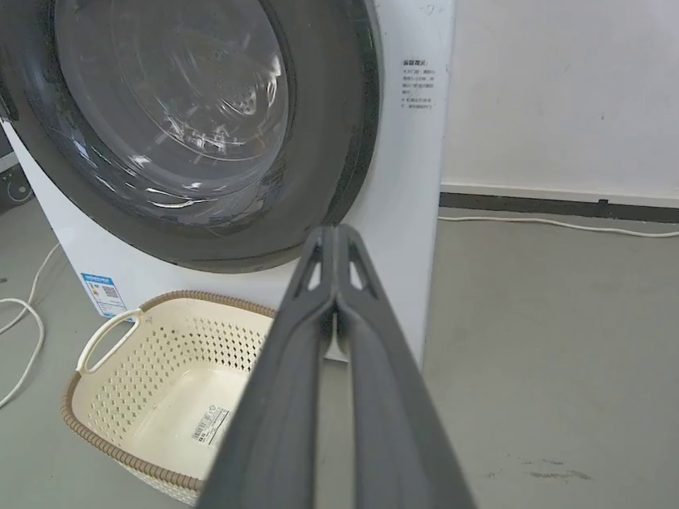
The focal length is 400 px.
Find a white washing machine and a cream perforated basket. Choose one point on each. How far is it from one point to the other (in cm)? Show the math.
White washing machine: pixel (210, 59), depth ~ 45.2 cm
Cream perforated basket: pixel (149, 402), depth ~ 61.6 cm
Difference in the image plane ~ 49.6 cm
Depth difference = 61.6 - 45.2 = 16.4 cm
Distance = sqrt(difference in the image plane**2 + depth difference**2) = sqrt(49.6**2 + 16.4**2) = 52.2 cm
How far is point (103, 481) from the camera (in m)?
0.536
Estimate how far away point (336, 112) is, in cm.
36.7
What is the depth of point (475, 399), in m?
0.603
